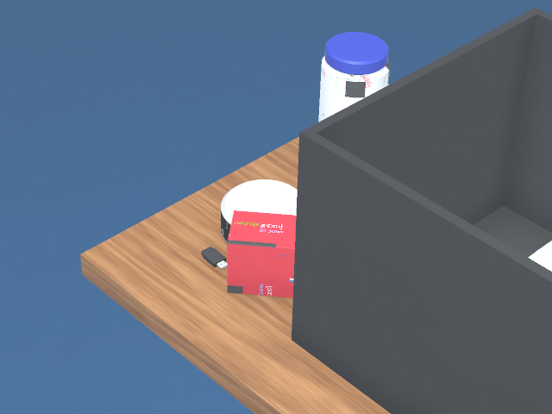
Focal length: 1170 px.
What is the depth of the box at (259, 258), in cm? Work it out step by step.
Physical size ≈ 7.4 cm
Opposite edges: (258, 294), (262, 213)
Size in pixels = √((262 - 258)² + (294 - 213)²) = 81 px
Distance from the camera = focal length · physical size / size in pixels = 1170 · 7.4 / 81 = 106.9 cm
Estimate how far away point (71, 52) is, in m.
3.074
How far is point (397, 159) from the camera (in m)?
0.991
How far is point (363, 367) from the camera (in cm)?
95.9
